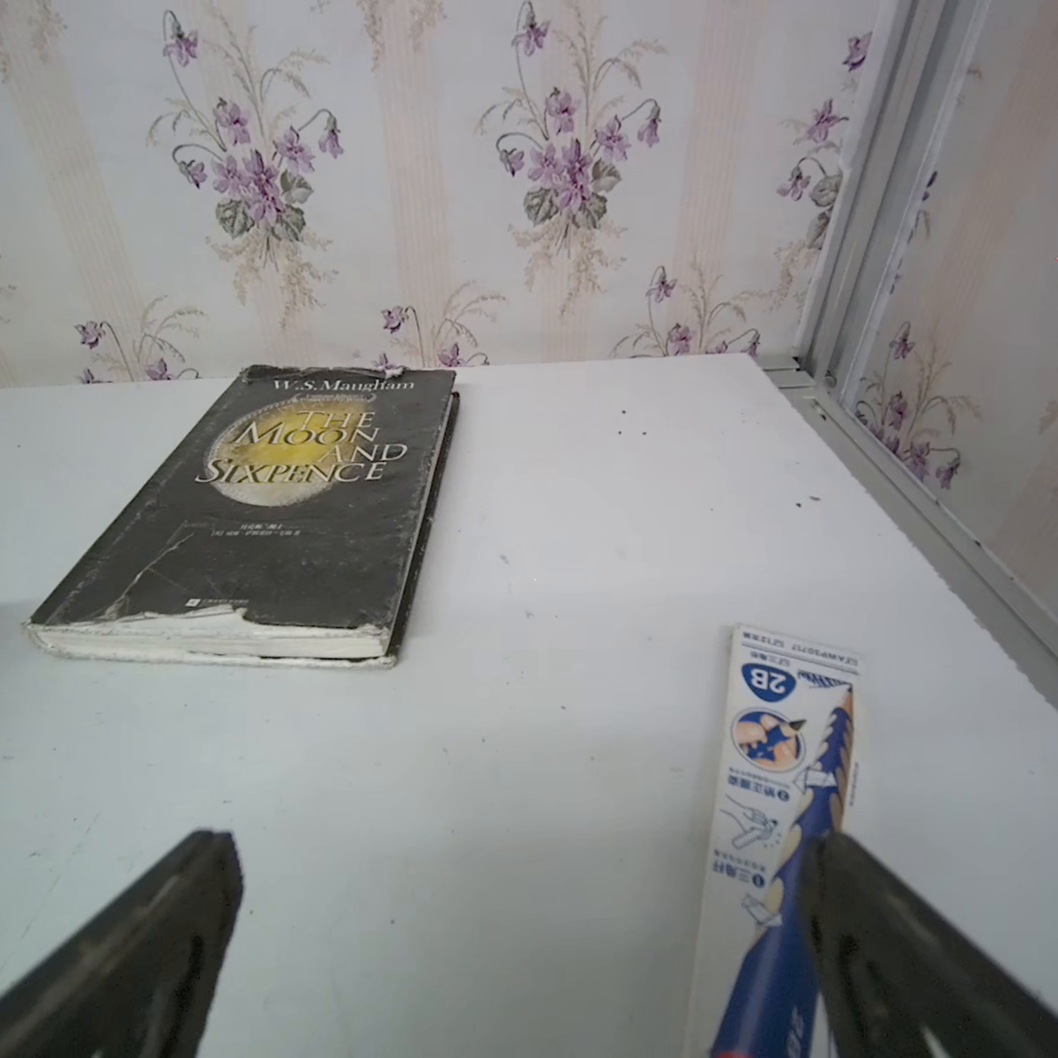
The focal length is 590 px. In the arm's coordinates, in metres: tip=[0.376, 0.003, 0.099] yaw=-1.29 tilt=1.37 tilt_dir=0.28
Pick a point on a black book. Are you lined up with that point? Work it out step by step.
Black book: at (279, 515)
Where the gripper would land if lowered straight down: (516, 1045)
Offset right in the image: about -0.114 m
Offset up in the image: about 0.184 m
Image right, in the arm's axes = (cos(yaw), sin(yaw)) = (cos(-1.29), sin(-1.29)) = (0.277, -0.961)
Image up, in the arm's axes = (-sin(yaw), cos(yaw)) = (0.961, 0.277)
Move = offset right * image right + offset up * image up = -0.114 * (0.277, -0.961) + 0.184 * (0.961, 0.277) = (0.145, 0.161) m
Goal = tip + move = (0.376, 0.003) + (0.145, 0.161) = (0.521, 0.164) m
Distance to move = sqrt(0.145^2 + 0.161^2) = 0.217 m
Lined up (within 0.02 m)? 0.217 >= 0.02, so no
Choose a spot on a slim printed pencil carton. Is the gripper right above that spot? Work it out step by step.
Slim printed pencil carton: at (792, 778)
Where the gripper would land if lowered straight down: (516, 1045)
Offset right in the image: about 0.088 m
Offset up in the image: about 0.059 m
Image right, in the arm's axes = (cos(yaw), sin(yaw)) = (cos(-1.29), sin(-1.29)) = (0.277, -0.961)
Image up, in the arm's axes = (-sin(yaw), cos(yaw)) = (0.961, 0.277)
Move = offset right * image right + offset up * image up = 0.088 * (0.277, -0.961) + 0.059 * (0.961, 0.277) = (0.081, -0.068) m
Goal = tip + move = (0.376, 0.003) + (0.081, -0.068) = (0.457, -0.065) m
Distance to move = sqrt(0.081^2 + (-0.068)^2) = 0.106 m
Lined up (within 0.02 m)? 0.106 >= 0.02, so no
